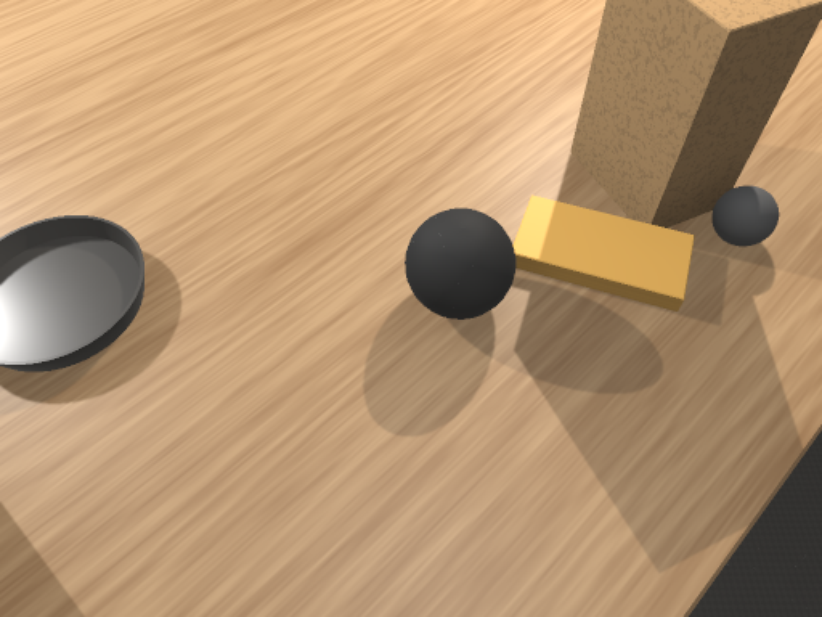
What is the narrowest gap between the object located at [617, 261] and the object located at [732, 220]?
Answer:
16 mm
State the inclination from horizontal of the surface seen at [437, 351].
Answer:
0°
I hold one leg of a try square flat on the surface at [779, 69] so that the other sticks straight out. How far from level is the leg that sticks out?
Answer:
0°
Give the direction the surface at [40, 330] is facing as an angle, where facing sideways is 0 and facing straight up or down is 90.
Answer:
90°
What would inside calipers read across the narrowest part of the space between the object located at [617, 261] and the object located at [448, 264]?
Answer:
14 mm
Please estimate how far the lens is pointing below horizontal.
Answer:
54°
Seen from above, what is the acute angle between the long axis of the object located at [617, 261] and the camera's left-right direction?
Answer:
20°
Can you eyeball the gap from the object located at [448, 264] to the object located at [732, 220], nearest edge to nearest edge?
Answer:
144 mm
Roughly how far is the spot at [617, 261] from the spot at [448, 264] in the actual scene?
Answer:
125 mm
